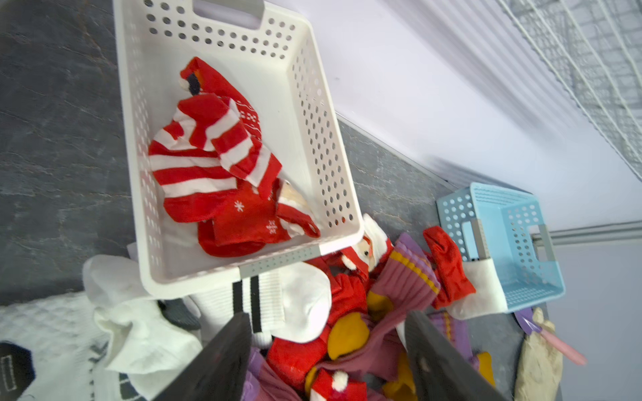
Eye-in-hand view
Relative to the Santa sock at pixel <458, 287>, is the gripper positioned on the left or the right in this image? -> left
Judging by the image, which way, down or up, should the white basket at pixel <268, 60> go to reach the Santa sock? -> down
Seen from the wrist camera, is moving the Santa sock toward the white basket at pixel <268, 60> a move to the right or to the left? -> left
